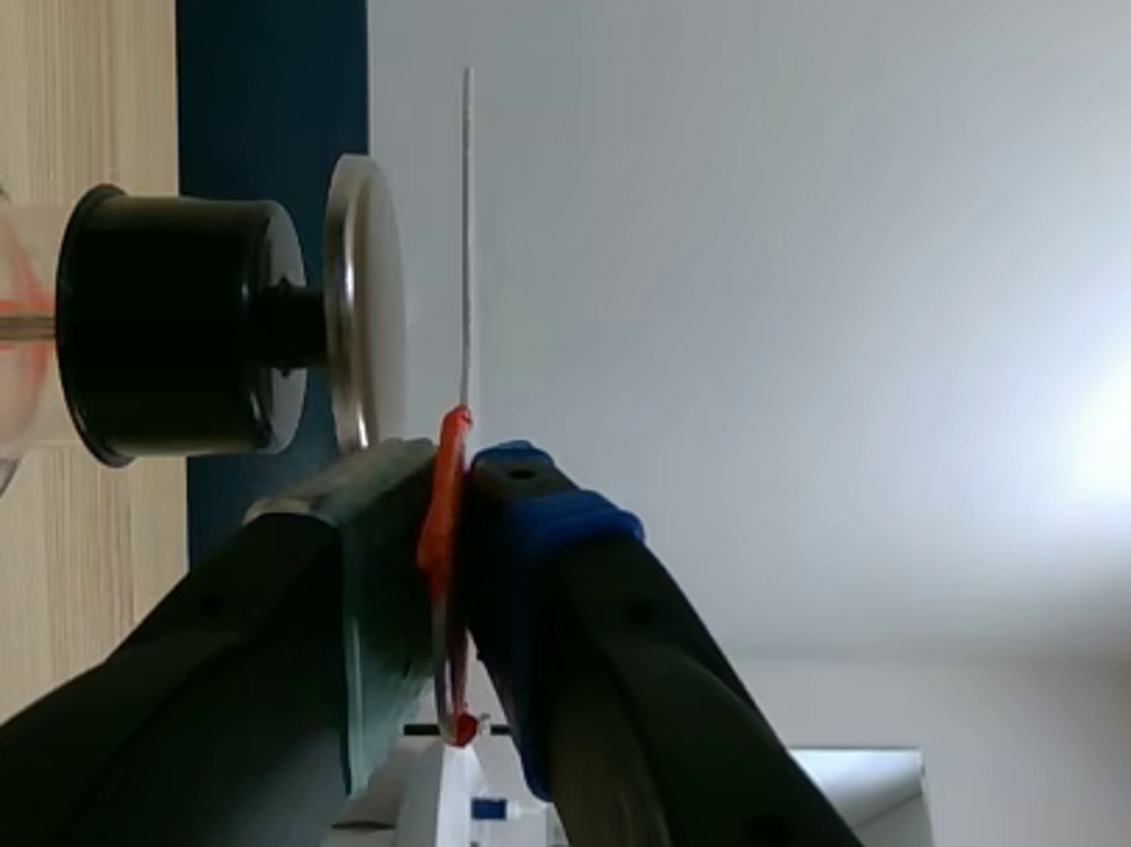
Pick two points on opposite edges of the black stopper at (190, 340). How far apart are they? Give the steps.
Actual span ~ 3.4 cm
Edges: (190, 199), (190, 452)
Span in the image = 452 - 199 = 253 px
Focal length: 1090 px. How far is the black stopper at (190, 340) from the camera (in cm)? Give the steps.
Depth = focal length * actual span / span in the image = 1090 * 3.4 / 253 = 14.6 cm
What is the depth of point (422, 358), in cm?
153.1
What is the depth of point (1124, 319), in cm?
143.4
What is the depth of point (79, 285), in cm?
13.8
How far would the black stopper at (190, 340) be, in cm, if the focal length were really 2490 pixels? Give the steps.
Depth = focal length * actual span / span in the image = 2490 * 3.4 / 253 = 33.5 cm
